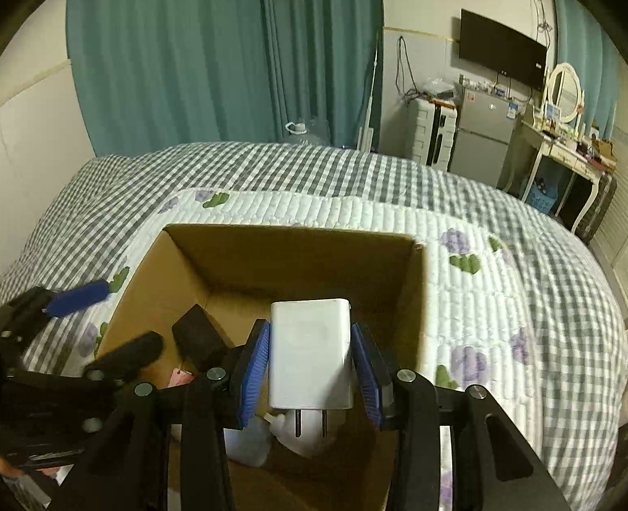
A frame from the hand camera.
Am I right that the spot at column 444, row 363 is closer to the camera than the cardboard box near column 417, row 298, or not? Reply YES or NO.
NO.

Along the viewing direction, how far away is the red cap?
I can't spot any red cap.

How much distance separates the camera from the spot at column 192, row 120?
~110.7 cm.

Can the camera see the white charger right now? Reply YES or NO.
YES.

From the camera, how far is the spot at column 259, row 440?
~16.8 cm.

